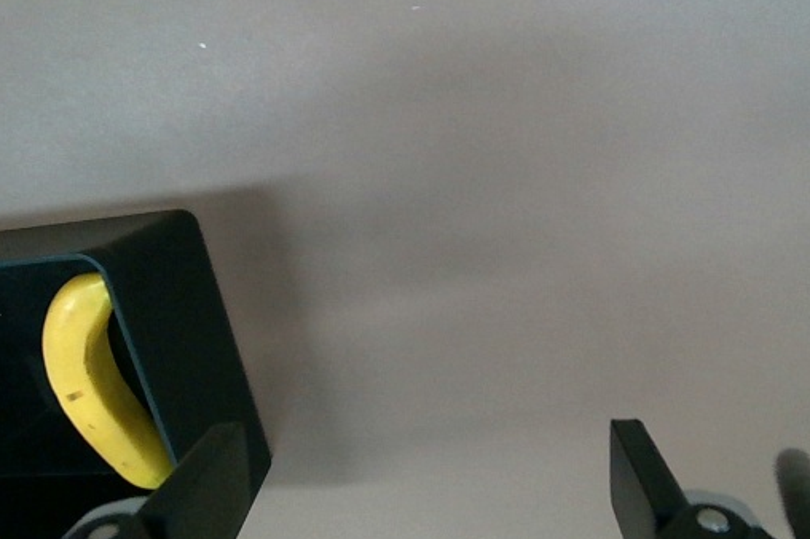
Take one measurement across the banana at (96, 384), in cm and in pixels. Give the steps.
True size ≈ 14.6 cm
Edge pixels: (61, 288), (133, 483)
Size in pixels = √((133 - 61)² + (483 - 288)²) = 208 px
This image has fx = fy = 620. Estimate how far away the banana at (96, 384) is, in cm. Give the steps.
Depth = focal length · true size / size in pixels = 620 · 14.6 / 208 = 43.5 cm
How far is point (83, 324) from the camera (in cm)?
40.0
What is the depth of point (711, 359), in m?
0.400
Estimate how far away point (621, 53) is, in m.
0.349
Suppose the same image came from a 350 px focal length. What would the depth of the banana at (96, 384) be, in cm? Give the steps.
Depth = focal length · true size / size in pixels = 350 · 14.6 / 208 = 24.6 cm
